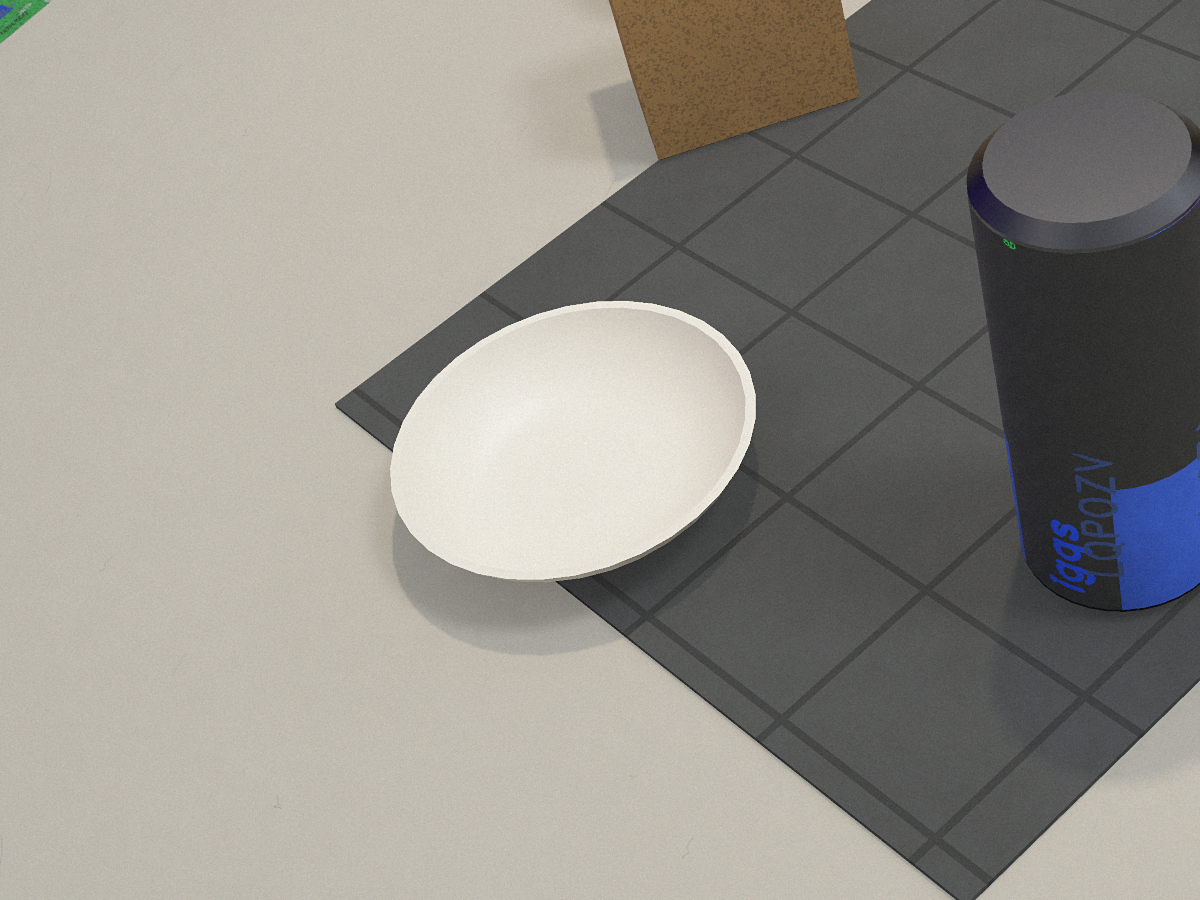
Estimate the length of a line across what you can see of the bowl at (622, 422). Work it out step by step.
Real size: about 11.0 cm
Opposite edges: (398, 512), (749, 372)
Size in the image = sqrt((749 - 398)^2 + (512 - 372)^2) = 378 px
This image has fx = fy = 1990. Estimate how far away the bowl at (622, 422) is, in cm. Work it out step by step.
Depth = focal length * real size / size in the image = 1990 * 11.0 / 378 = 57.9 cm
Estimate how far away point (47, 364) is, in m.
0.706
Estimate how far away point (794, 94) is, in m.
0.685
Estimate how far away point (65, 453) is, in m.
0.670
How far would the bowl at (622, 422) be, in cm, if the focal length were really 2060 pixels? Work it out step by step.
Depth = focal length * real size / size in the image = 2060 * 11.0 / 378 = 59.9 cm
